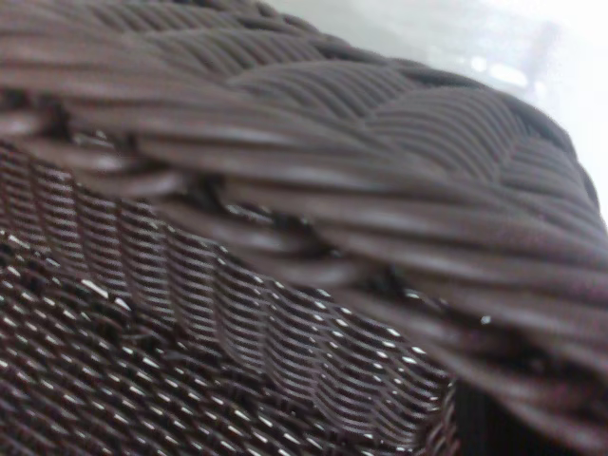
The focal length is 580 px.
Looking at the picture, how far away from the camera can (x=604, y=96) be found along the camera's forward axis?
207 mm
